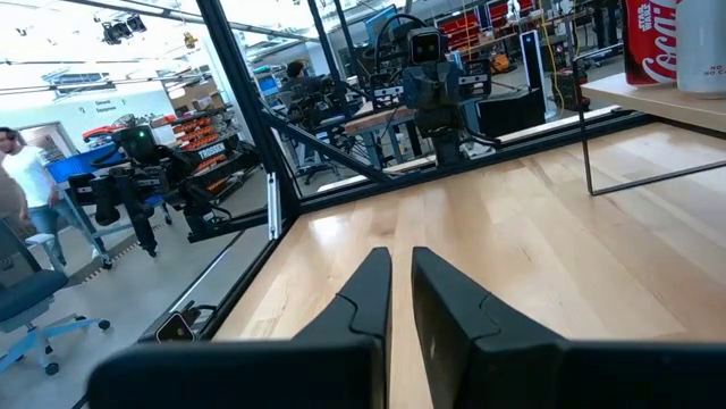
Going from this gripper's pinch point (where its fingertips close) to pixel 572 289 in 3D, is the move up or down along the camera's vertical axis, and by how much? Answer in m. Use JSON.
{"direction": "down", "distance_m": 0.060}

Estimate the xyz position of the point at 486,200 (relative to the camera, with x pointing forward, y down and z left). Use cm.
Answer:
(57.7, -0.6, -19.4)

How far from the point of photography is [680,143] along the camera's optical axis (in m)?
0.542

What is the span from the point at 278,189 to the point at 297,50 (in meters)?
4.050

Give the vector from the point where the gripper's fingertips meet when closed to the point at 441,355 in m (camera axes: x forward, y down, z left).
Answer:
(-0.031, 0.013, -0.006)

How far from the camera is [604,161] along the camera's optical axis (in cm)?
56.8

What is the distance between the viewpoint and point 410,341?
34.7 cm

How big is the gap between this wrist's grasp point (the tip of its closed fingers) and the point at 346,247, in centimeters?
47.4

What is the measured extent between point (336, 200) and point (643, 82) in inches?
22.98

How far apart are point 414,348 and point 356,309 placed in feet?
0.962

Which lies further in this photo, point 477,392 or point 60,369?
point 60,369

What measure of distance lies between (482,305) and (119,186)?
0.781 metres

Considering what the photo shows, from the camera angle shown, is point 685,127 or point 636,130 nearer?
point 685,127

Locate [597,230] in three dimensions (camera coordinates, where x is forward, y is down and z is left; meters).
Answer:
(0.412, 0.029, -0.264)

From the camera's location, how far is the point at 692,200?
0.407 metres

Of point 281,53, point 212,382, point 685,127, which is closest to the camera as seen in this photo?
point 212,382

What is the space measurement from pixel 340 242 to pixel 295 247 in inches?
3.63

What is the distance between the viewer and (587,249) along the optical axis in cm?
38.6

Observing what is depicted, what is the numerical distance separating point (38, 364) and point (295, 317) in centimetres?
303.0

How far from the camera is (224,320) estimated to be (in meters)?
0.509

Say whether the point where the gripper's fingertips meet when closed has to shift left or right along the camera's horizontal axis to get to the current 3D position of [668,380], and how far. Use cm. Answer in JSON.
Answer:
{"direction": "right", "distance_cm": 2.0}

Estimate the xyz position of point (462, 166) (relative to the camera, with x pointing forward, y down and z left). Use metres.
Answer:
(0.738, -0.076, -0.200)

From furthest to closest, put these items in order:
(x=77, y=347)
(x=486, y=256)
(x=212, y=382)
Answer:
(x=77, y=347)
(x=486, y=256)
(x=212, y=382)

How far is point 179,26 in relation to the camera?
4623 millimetres

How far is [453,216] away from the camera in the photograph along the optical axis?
22.14 inches

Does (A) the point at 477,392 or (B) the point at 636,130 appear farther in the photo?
(B) the point at 636,130

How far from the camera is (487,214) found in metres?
0.531
